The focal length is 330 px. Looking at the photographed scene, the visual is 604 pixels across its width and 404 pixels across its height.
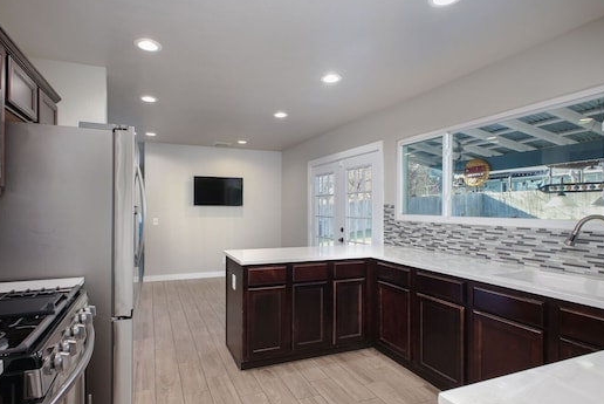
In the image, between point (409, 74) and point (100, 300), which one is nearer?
point (100, 300)

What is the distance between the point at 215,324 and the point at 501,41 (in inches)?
148

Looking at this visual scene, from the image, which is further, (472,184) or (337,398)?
(472,184)

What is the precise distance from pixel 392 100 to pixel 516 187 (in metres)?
1.55

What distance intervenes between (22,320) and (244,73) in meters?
2.35

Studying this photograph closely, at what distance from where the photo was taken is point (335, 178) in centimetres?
496

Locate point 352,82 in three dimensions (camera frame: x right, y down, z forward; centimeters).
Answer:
(47, -113, 311)

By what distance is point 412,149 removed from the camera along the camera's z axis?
3671mm

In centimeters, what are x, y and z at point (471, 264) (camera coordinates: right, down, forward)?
(131, 48, 264)

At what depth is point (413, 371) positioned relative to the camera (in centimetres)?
271

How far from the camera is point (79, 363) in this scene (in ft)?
4.68

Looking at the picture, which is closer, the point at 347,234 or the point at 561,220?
the point at 561,220

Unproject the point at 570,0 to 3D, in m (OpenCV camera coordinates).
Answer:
(1.52, -1.15, 1.95)

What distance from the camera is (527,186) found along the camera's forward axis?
263 centimetres

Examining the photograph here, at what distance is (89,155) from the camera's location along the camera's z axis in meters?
1.90

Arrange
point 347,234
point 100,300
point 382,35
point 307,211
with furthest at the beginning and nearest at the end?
point 307,211 > point 347,234 > point 382,35 > point 100,300

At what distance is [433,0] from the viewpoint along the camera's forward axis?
6.22ft

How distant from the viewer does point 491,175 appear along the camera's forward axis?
2906 mm

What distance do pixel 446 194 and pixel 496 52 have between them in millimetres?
1287

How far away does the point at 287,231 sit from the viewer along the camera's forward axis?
6.56 m

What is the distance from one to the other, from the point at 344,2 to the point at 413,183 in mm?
2211

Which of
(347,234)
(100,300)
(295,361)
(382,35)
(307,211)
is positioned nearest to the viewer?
(100,300)

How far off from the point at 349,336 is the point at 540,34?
9.02 feet
